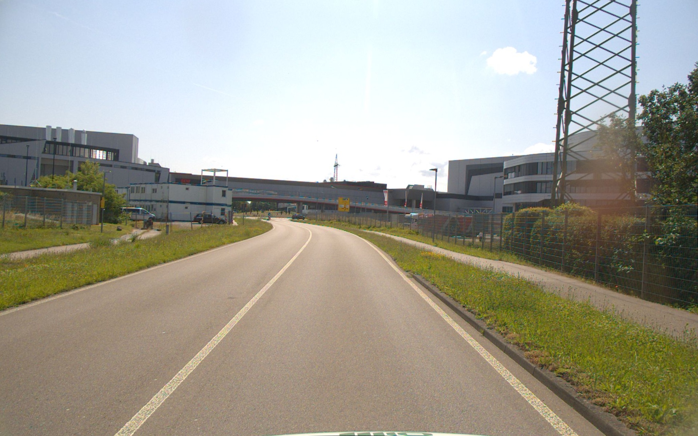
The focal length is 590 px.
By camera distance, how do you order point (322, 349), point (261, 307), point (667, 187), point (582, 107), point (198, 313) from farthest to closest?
point (582, 107), point (667, 187), point (261, 307), point (198, 313), point (322, 349)

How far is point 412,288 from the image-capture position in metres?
12.7

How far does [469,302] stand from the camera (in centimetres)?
968

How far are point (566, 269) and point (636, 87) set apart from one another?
15.8m

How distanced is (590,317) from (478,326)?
5.37ft

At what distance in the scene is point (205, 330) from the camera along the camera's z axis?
25.6ft

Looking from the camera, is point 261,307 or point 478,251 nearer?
point 261,307

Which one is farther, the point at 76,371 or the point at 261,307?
the point at 261,307

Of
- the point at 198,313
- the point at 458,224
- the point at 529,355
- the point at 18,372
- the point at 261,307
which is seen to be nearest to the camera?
the point at 18,372

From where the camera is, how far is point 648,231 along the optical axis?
1310 centimetres

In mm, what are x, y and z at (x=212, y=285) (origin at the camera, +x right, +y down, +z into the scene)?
(-3073, 1462, 12637)

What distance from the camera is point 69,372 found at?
563 centimetres

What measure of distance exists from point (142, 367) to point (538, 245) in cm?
1768

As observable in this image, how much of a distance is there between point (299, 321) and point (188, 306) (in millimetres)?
2348

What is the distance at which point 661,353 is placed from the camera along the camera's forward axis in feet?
20.8

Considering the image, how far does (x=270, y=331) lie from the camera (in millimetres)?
7803

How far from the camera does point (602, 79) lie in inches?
1128

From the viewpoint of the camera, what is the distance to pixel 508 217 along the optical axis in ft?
87.9

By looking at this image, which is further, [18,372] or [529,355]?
[529,355]

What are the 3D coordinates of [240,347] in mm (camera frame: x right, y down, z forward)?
(-1328, 1470, 6802)

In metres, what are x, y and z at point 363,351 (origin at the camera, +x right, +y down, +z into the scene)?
(0.10, 1.52, 6.79)

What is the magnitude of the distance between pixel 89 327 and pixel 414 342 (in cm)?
437

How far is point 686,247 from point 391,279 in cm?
646
